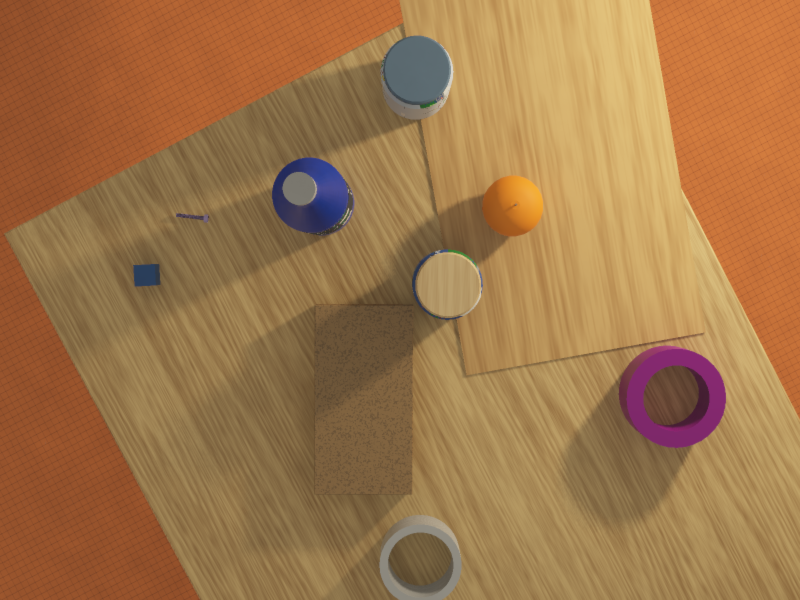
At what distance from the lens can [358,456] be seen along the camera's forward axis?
4.329ft

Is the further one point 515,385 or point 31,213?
point 31,213

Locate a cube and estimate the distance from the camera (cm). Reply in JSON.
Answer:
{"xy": [146, 275], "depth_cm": 132.1}

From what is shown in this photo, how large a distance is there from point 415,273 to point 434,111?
0.192m

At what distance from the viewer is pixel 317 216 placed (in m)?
1.128

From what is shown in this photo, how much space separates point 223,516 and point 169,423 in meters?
0.128

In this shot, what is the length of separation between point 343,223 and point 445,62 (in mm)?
213

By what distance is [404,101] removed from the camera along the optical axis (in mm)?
1215

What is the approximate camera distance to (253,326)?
134.8cm

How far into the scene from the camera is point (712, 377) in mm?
1301

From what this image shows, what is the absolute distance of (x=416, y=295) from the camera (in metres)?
1.261

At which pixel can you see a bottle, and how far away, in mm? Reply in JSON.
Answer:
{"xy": [312, 197], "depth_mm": 1042}

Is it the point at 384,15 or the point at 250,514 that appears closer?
the point at 250,514

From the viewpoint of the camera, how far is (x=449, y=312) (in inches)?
48.98

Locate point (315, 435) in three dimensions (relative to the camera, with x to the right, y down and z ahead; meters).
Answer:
(-0.098, 0.157, 1.319)

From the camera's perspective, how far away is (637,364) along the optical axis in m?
1.313

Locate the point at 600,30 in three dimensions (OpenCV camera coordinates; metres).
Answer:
(0.234, -0.315, 1.331)

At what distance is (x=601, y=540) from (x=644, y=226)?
37.7 cm
